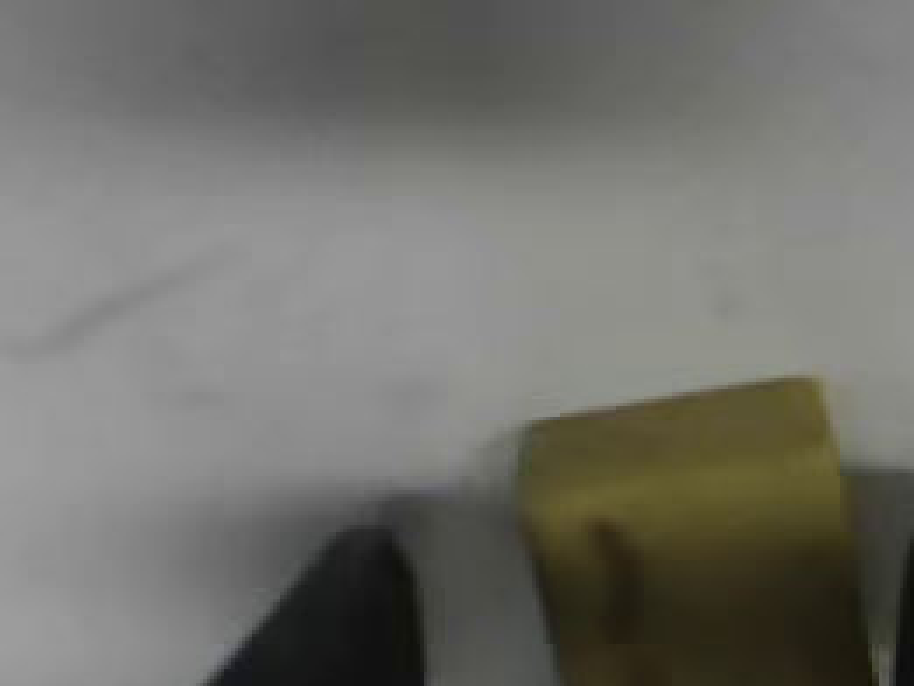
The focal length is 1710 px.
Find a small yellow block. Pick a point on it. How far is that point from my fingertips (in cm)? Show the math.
Where the fingertips would meet: pixel (663, 661), depth ≈ 12.1 cm
Small yellow block: pixel (684, 519), depth ≈ 10.9 cm
Ahead = object depth - fingertip depth = 10.9 - 12.1 = -1.2 cm
Right of the fingertips ≈ 0.1 cm
Down from the fingertips ≈ -1.2 cm
Distance = √(ahead² + right² + down²) = √((-1.2)² + 0.1² + (-1.2)²) = 1.7 cm
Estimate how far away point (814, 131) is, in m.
0.109
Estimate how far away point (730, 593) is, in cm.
11.1
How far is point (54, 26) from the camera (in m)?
0.106
